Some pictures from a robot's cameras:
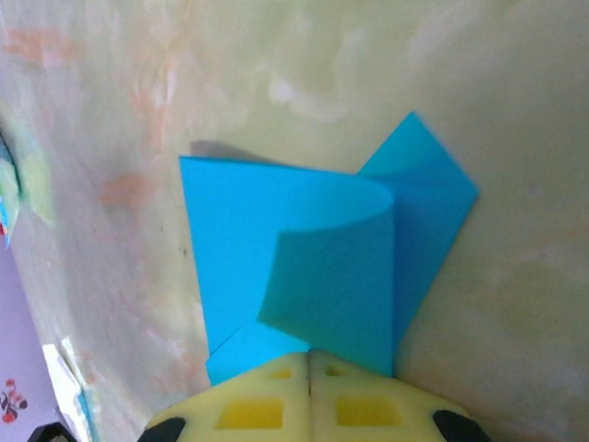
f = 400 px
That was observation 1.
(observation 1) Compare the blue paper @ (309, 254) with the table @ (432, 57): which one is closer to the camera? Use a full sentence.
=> From the camera's viewpoint, the closer of the blue paper @ (309, 254) and the table @ (432, 57) is the table.
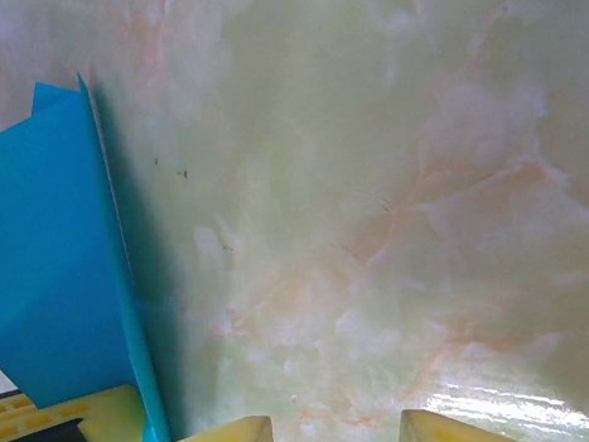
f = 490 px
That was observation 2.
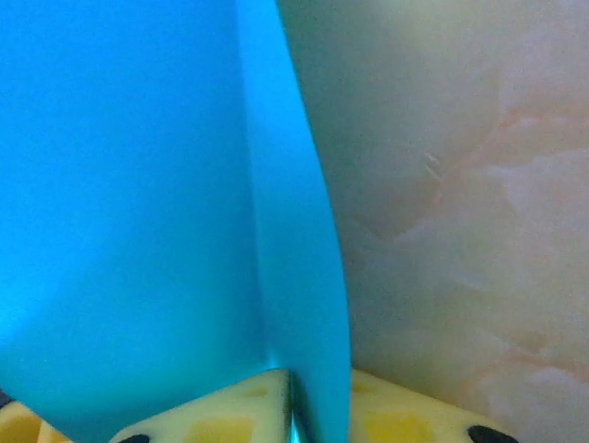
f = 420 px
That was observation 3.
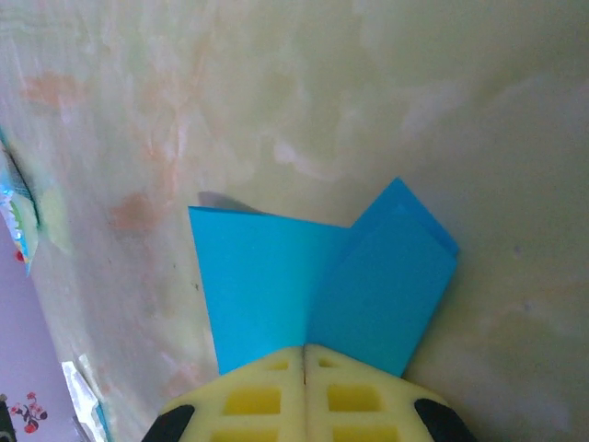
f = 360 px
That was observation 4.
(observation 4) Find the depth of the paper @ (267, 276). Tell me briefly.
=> The depth of the paper @ (267, 276) is 9.5 cm.
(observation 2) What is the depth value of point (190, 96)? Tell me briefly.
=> Point (190, 96) appears at a camera distance of 15.4 cm.
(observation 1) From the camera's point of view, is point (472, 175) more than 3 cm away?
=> Yes.
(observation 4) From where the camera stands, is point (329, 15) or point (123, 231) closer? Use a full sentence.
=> For point (329, 15) versus point (123, 231), closer to the camera is point (329, 15).
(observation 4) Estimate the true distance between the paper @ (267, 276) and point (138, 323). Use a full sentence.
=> The estimated distance from point (138, 323) to the paper @ (267, 276) is 14.1 cm.
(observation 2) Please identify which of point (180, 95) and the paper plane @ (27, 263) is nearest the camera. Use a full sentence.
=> Of the two, point (180, 95) and the paper plane @ (27, 263), the one nearest the camera is point (180, 95).
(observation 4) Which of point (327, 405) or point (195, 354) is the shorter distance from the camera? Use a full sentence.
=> Point (327, 405) and point (195, 354) differ in depth, and the closer of them is point (327, 405).
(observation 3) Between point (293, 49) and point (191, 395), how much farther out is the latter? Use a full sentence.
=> The distance from the camera to point (191, 395) minus the distance to point (293, 49) comes out to 2.0 cm.
